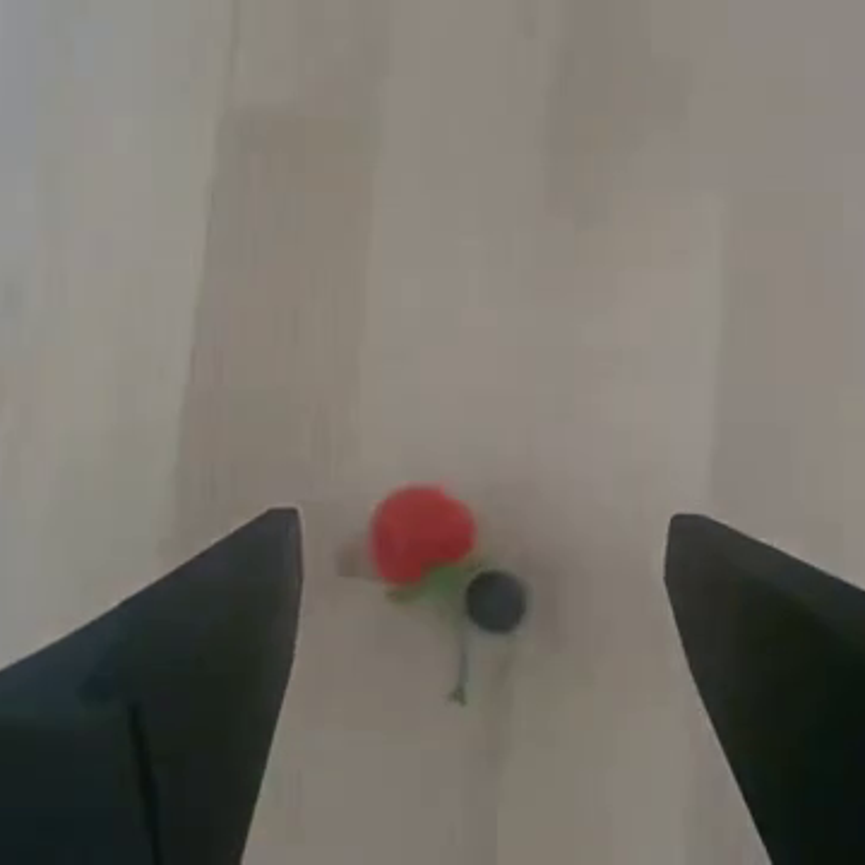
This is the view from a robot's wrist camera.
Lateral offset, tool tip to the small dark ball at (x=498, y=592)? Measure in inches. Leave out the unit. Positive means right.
+0.4
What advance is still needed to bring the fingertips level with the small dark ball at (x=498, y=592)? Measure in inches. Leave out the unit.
3.1
